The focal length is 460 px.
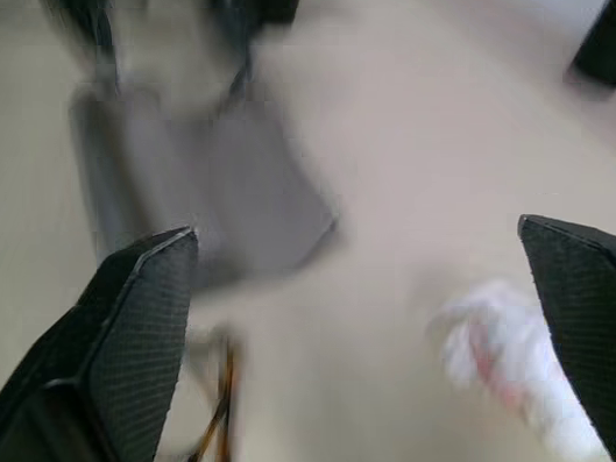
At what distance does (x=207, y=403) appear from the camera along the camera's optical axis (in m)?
0.201

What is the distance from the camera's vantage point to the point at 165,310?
0.082 meters

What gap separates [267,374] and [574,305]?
15.8 cm

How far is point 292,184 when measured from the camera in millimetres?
297

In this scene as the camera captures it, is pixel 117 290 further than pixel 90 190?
No

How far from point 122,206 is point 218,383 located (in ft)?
0.375

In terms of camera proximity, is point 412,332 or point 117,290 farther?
point 412,332

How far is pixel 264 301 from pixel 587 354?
0.177 meters

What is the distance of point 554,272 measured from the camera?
0.088 metres

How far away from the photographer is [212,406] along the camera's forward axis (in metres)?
0.200

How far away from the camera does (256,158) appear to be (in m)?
0.305

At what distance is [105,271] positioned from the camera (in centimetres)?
7.4

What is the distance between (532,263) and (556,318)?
0.014 meters

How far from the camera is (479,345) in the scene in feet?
0.761

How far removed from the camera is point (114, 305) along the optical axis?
66 mm

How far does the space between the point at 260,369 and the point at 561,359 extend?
15.2cm

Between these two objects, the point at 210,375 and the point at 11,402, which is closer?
the point at 11,402

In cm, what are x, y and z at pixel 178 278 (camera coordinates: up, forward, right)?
(-0.9, 9.0, -2.5)

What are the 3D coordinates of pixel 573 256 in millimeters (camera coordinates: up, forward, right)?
(-5, 81, 47)

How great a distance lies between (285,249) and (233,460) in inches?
4.43

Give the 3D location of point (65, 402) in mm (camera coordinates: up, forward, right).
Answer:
(-21, 58, -30)
